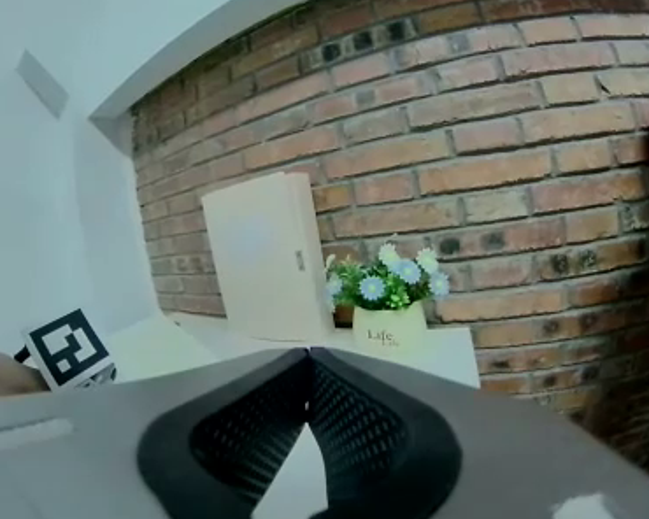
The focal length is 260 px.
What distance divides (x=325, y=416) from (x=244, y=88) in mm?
650

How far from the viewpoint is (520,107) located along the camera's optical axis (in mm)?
346

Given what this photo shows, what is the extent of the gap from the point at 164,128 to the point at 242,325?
2.001 feet

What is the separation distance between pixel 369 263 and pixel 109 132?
35.50 inches

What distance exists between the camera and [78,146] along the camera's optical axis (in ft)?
1.870

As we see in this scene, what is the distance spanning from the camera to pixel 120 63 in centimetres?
45.6

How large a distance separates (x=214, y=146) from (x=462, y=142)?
553 mm

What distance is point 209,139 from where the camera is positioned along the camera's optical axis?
592 millimetres

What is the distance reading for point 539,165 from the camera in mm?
359

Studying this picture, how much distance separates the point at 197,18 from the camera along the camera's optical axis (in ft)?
1.176

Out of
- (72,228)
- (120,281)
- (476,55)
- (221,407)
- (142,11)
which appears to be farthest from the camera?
(120,281)

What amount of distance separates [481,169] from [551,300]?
26.7cm

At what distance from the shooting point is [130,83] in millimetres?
498

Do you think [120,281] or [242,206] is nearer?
[242,206]

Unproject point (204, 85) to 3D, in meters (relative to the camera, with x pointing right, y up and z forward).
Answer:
(-0.314, 0.449, 0.559)

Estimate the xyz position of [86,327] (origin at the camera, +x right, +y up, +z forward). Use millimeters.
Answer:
(-201, -65, 180)

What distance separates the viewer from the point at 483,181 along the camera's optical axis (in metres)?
0.402

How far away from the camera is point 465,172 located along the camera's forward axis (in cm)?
40.9

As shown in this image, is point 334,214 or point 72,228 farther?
point 72,228

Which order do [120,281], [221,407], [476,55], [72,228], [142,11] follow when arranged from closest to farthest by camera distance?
[221,407] → [476,55] → [142,11] → [72,228] → [120,281]

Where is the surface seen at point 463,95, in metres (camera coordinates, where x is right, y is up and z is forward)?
(0.245, 0.273, 0.375)

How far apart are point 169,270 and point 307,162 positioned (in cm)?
56.2

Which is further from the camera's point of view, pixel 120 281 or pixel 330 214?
pixel 120 281
